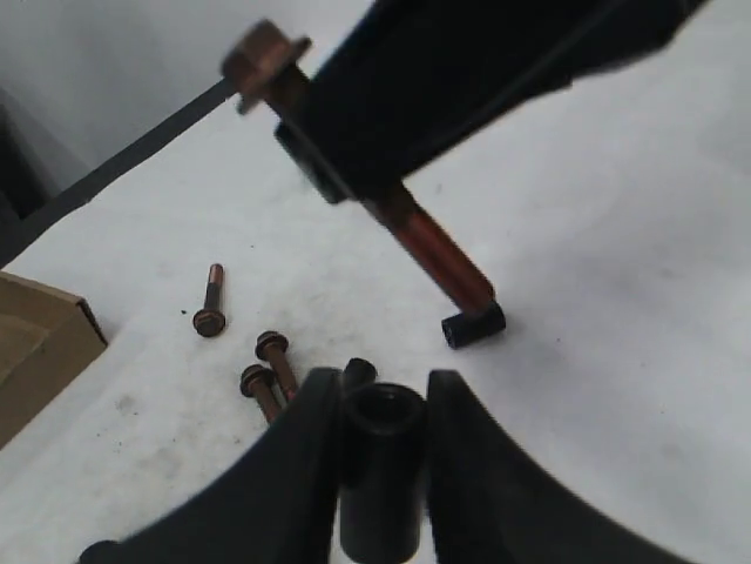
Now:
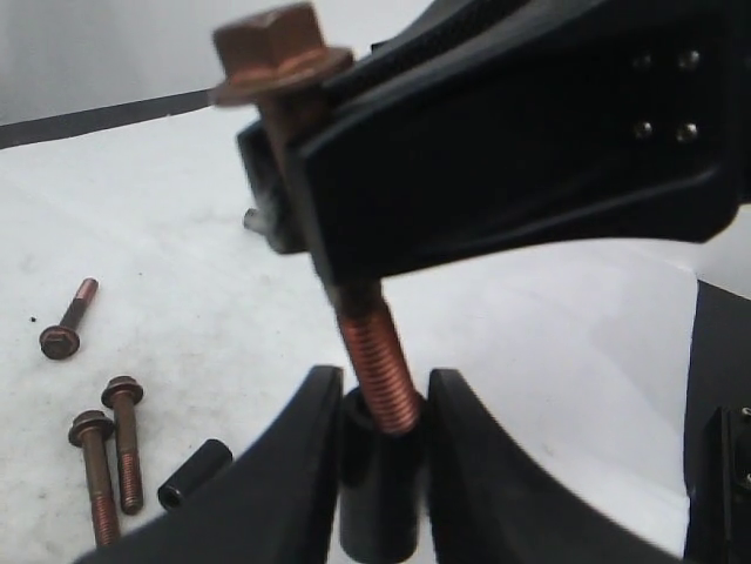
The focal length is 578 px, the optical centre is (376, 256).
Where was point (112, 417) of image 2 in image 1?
[269, 366]
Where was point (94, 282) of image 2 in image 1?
[219, 266]
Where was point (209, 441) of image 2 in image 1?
[352, 360]
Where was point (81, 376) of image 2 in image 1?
[235, 343]
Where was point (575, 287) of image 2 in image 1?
[672, 105]
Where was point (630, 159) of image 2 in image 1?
moved
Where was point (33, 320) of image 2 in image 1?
[183, 312]
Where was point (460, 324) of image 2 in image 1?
[555, 187]
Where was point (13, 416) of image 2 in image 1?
[195, 389]
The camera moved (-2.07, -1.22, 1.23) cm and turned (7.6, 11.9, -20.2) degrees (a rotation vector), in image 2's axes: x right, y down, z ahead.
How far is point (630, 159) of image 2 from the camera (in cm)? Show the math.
Same point in image 1: it moved, so can't triangulate
Estimated depth ≈ 8.9 cm
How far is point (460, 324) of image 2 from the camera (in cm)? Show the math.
Same point in image 1: (555, 187)
Lens distortion: small
Without the rotation = (555, 187) rotated by (-7.6, -11.9, 20.2) degrees = (431, 307)
Shift in x = 431 - 460 = -29 px
Pixels from centre = 431 - 376 = 55 px
Depth = (focal length · move right - pixels from centre · move ahead) / shift = (578 · (-2.07) - 55 · 1.23) / (-29) = (-1196.46 - 67.65) / (-29) = -1264.11 / (-29) = 43.6 cm
